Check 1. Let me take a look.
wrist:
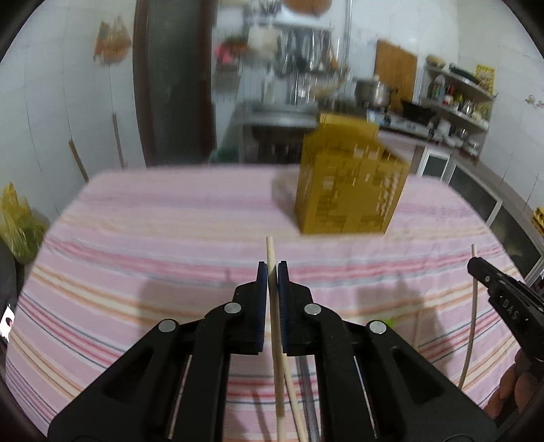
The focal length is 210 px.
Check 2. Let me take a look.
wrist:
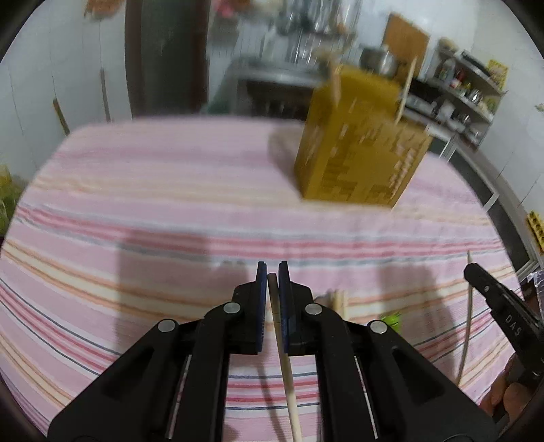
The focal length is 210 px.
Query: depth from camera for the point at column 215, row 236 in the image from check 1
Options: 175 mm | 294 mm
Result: 294 mm
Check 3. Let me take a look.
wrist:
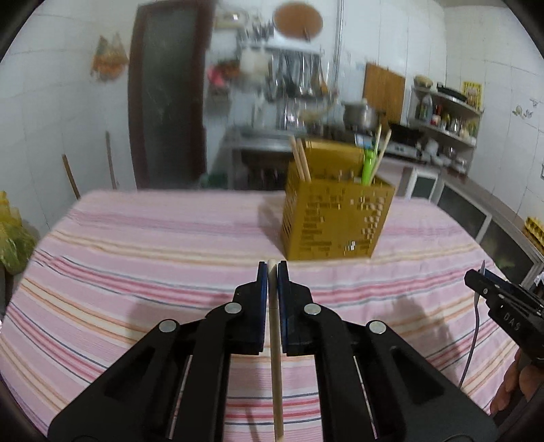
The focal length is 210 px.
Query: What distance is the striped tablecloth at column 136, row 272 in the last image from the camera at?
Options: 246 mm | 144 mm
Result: 246 mm
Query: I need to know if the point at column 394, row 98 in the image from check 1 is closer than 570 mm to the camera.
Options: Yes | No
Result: No
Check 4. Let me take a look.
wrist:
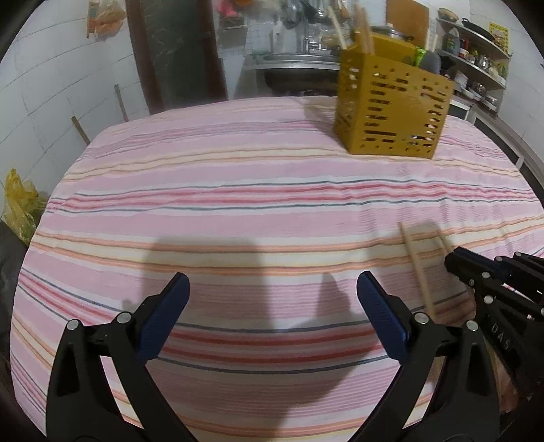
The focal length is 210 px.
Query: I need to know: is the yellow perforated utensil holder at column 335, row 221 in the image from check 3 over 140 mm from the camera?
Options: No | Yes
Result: Yes
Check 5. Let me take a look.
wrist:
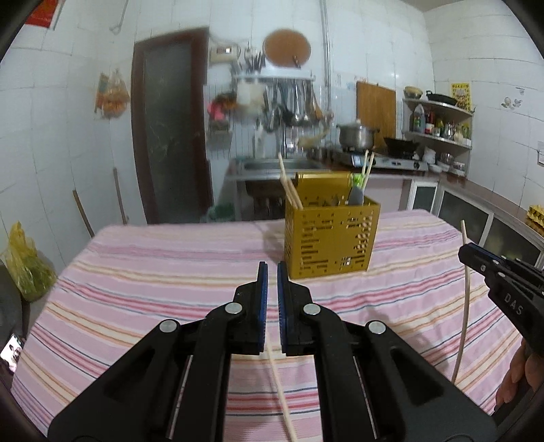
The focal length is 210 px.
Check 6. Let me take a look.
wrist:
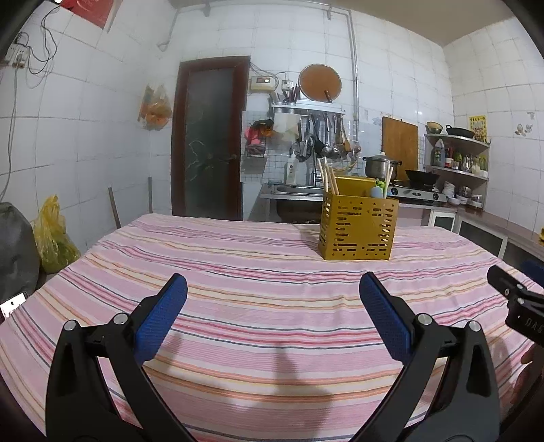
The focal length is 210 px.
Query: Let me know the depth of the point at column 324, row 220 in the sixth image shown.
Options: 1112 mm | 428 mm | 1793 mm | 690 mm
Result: 428 mm
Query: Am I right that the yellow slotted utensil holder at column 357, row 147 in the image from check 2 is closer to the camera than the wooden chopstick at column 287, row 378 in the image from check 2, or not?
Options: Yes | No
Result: No
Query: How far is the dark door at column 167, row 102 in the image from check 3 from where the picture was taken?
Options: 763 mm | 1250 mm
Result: 1250 mm
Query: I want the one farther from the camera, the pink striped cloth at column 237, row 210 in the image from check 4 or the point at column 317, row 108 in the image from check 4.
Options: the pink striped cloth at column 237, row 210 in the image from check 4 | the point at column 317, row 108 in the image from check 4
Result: the point at column 317, row 108 in the image from check 4
